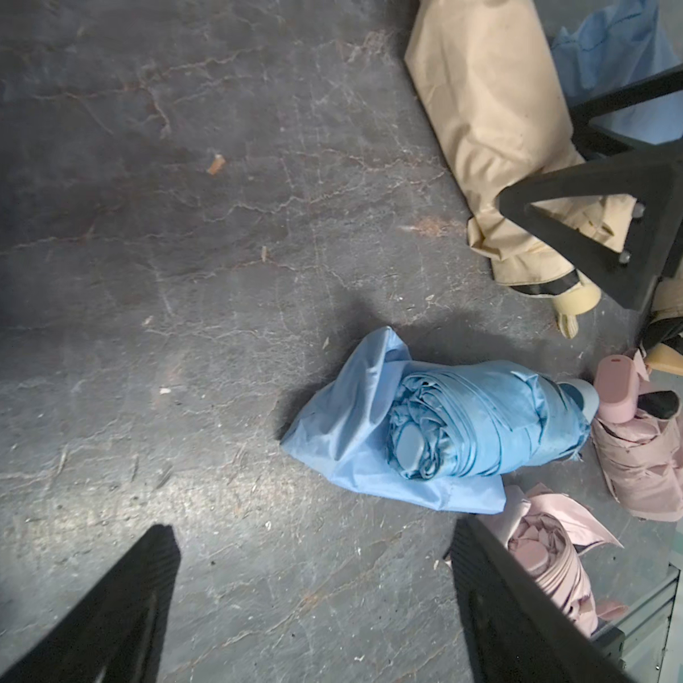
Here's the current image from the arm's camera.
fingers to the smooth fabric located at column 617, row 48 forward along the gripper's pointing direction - 0.205m.
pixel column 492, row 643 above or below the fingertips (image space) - Below.
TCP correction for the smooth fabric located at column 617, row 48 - Right 0.180m, up 0.126m.
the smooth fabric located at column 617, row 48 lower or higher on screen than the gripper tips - Higher.
